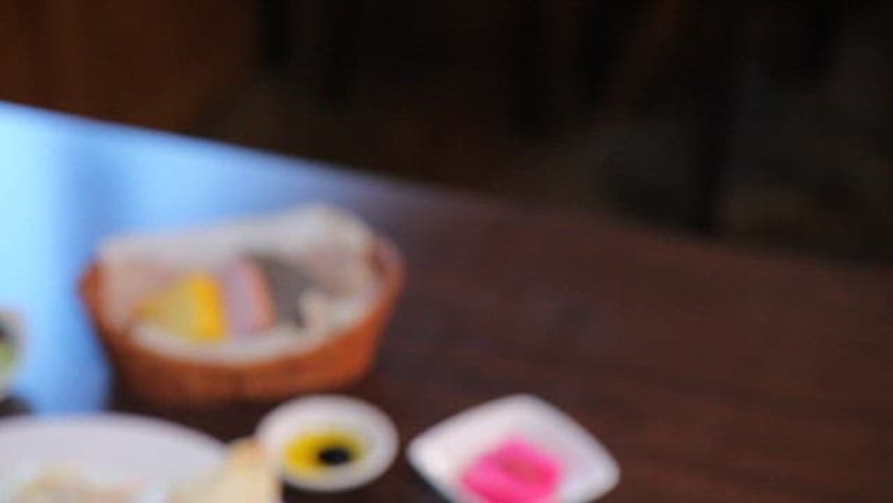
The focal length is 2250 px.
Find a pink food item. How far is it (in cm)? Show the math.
Pixel: (247, 298)
Edges: (239, 259), (254, 333)
Span in the image = √((254 - 239)² + (333 - 259)²) = 76 px
Actual span ≈ 5.4 cm
Distance = focal length · actual span / span in the image = 2250 · 5.4 / 76 = 159.9 cm
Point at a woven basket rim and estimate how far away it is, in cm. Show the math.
Pixel: (134, 348)
Edges: (101, 337), (399, 292)
Span in the image = √((399 - 101)² + (337 - 292)²) = 301 px
Actual span ≈ 21.6 cm
Distance = focal length · actual span / span in the image = 2250 · 21.6 / 301 = 161.5 cm
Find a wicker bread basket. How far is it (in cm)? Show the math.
Pixel: (250, 375)
Edges: (116, 372), (378, 336)
Span in the image = √((378 - 116)² + (372 - 336)²) = 264 px
Actual span ≈ 18.6 cm
Distance = focal length · actual span / span in the image = 2250 · 18.6 / 264 = 158.5 cm
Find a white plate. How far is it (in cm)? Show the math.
Pixel: (338, 421)
Edges: (258, 426), (396, 449)
Span in the image = √((396 - 258)² + (449 - 426)²) = 140 px
Actual span ≈ 9.7 cm
Distance = focal length · actual span / span in the image = 2250 · 9.7 / 140 = 155.9 cm
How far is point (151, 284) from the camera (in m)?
1.639
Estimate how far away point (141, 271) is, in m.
1.643
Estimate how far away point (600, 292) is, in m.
1.701
